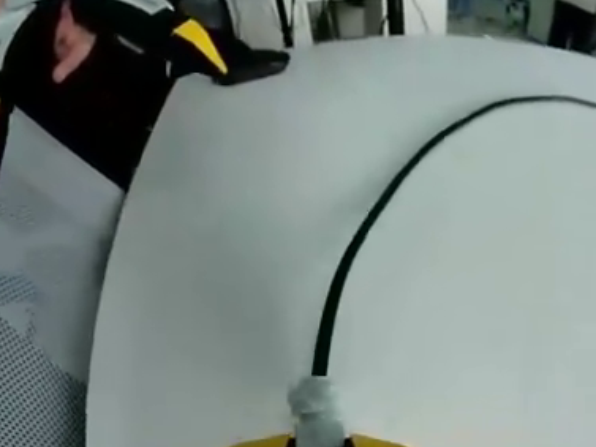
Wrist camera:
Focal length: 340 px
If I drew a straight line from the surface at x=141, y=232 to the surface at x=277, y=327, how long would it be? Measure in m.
0.137
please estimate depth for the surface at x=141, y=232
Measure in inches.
9.2
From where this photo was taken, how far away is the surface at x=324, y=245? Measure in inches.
7.6
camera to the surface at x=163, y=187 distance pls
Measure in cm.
26.7
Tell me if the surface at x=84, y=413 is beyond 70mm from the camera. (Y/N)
Y
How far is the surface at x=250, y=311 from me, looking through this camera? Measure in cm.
17.1
